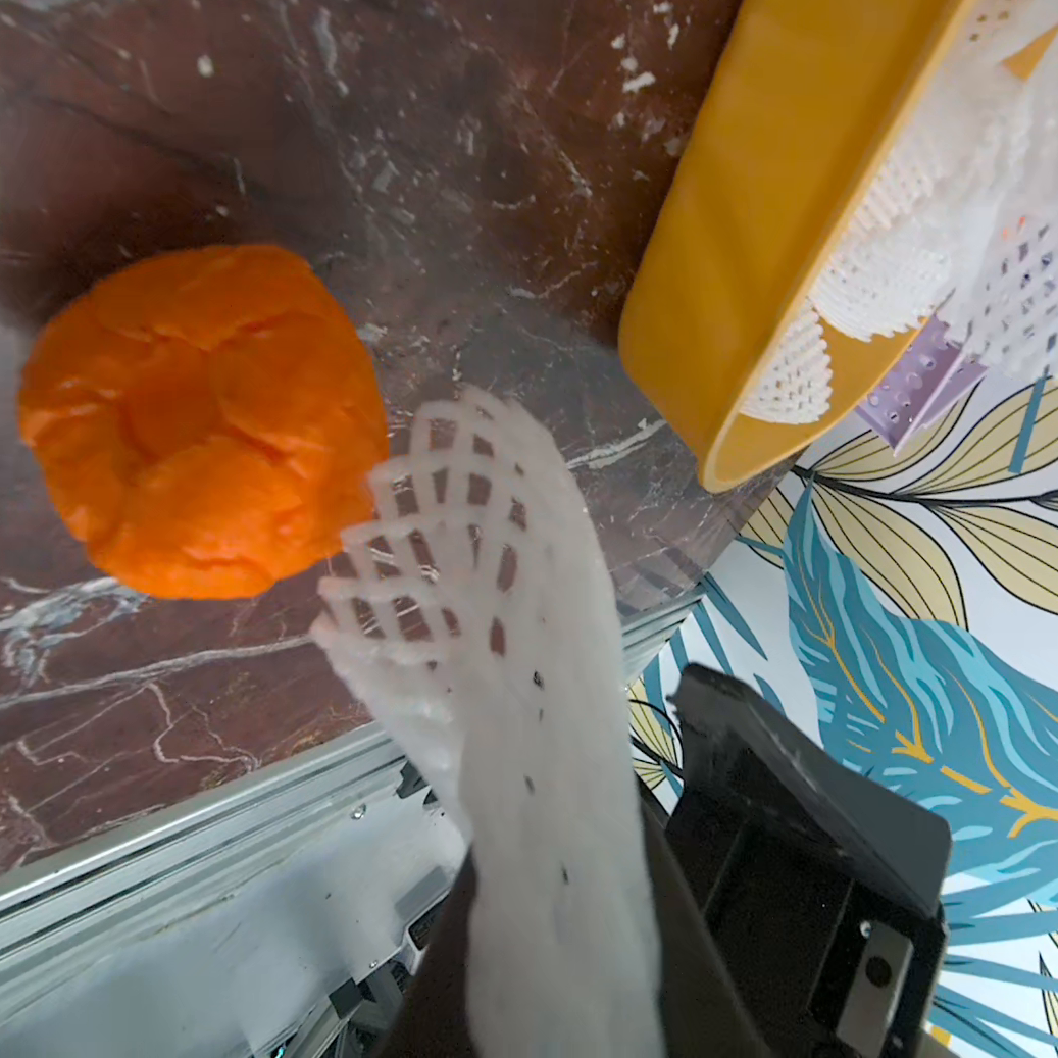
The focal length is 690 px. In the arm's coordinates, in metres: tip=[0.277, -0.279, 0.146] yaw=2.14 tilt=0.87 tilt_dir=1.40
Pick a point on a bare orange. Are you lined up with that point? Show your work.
Bare orange: pixel (202, 421)
Spot straight below the gripper: (177, 298)
Offset right in the image ≈ -0.009 m (as if seen from straight overhead; perspective puts the point's pixel right of the landing spot)
Offset up in the image ≈ 0.023 m (as if seen from straight overhead; perspective puts the point's pixel below the landing spot)
Image right, in the arm's axes = (cos(yaw), sin(yaw)) = (cos(2.14), sin(2.14)) = (-0.539, 0.842)
Image up, in the arm's axes = (-sin(yaw), cos(yaw)) = (-0.842, -0.539)
Move = offset right * image right + offset up * image up = -0.009 * (-0.539, 0.842) + 0.023 * (-0.842, -0.539) = (-0.015, -0.020) m
New position = tip + move = (0.277, -0.279) + (-0.015, -0.020) = (0.262, -0.299) m
Distance to move = sqrt((-0.015)^2 + (-0.020)^2) = 0.025 m
Lined up (within 0.02 m)? 0.025 >= 0.02, so no
